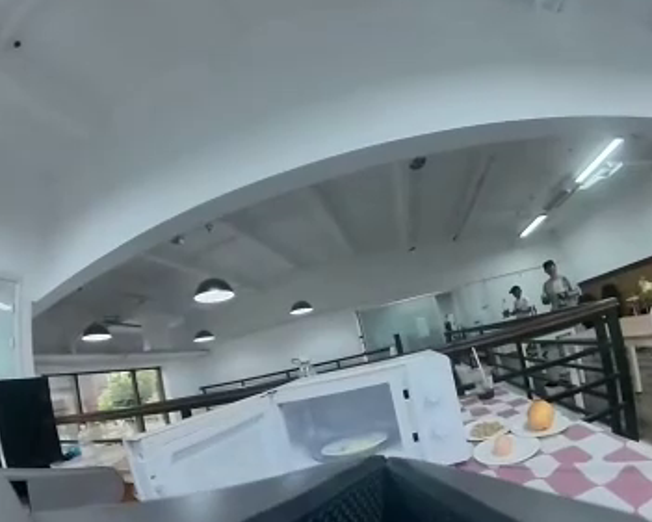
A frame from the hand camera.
**Can you measure the plate at pixel x=350, y=444 to the surface at x=208, y=309? Report lengths in meters. Leave out the unit. Don't guess: give 'unknown' if it isn't shown.**
5.51

**The surface at x=389, y=292 — depth? Report lengths in meters. Leave out the unit.**
4.76

